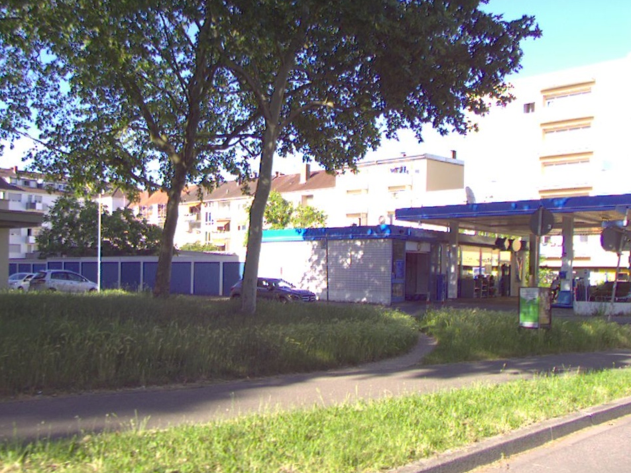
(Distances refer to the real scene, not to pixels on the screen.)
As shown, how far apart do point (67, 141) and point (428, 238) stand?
21.5 metres

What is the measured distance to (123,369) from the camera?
316 inches

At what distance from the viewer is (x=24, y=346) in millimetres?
7882

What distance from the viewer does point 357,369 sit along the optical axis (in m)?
9.50

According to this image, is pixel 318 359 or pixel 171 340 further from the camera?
pixel 318 359

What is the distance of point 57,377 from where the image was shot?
729cm

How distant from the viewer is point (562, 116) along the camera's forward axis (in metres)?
65.0

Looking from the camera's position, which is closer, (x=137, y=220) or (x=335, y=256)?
(x=335, y=256)

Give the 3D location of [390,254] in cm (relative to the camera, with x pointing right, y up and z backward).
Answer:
(387, -97, -3598)

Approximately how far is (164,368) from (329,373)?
227cm

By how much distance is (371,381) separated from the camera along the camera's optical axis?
853cm

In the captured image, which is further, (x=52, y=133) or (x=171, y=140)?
(x=171, y=140)

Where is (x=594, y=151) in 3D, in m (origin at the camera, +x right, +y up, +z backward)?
(24.19, 7.10, -63.30)

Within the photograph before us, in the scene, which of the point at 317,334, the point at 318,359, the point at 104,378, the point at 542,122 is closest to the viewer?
the point at 104,378

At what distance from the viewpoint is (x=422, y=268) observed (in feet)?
135

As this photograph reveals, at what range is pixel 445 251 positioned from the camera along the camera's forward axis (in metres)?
40.5

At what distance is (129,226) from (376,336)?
50.6 meters

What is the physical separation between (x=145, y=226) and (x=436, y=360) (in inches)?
2118

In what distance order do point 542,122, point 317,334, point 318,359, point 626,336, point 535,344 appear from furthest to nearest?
point 542,122 > point 626,336 > point 535,344 > point 317,334 > point 318,359

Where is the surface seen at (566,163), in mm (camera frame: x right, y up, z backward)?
(22634, 6259, -65466)

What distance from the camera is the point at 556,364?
11.0 metres

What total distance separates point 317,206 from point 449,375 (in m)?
62.5

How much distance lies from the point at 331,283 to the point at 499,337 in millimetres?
25127
